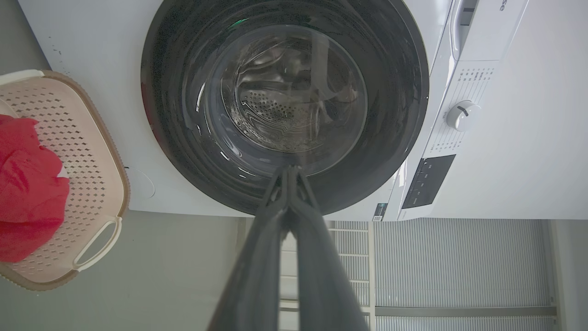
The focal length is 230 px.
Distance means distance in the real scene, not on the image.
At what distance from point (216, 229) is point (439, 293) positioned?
67.02 inches

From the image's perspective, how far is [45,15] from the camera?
0.36 metres

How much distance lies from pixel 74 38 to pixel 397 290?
2221 mm

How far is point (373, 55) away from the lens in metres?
0.35

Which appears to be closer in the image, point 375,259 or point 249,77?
point 249,77

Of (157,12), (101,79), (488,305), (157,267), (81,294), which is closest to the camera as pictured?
(157,12)

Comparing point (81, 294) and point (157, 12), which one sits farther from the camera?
point (81, 294)

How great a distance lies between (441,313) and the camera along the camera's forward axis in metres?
1.63

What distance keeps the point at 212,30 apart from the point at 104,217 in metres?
0.42

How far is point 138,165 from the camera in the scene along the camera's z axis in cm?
53.9

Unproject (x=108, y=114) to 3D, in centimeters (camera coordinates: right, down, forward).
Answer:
(-38.3, -9.5, 46.2)

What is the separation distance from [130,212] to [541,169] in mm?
1137

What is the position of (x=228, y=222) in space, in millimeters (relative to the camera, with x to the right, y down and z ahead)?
(-435, 434, 1563)

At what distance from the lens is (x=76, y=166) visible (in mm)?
447

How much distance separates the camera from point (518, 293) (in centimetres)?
155.0

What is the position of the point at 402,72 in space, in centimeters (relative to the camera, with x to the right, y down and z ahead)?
(17.4, -13.8, 35.2)

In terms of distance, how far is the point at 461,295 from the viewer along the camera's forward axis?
1.63 m

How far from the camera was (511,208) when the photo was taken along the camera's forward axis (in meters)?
0.63

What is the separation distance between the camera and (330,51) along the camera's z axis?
0.39m

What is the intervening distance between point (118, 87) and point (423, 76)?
21.57 inches

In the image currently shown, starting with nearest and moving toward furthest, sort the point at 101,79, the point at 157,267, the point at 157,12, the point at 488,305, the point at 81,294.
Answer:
the point at 157,12 < the point at 101,79 < the point at 81,294 < the point at 157,267 < the point at 488,305

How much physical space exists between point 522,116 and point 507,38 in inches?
7.57

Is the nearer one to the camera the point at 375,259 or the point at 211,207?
the point at 211,207
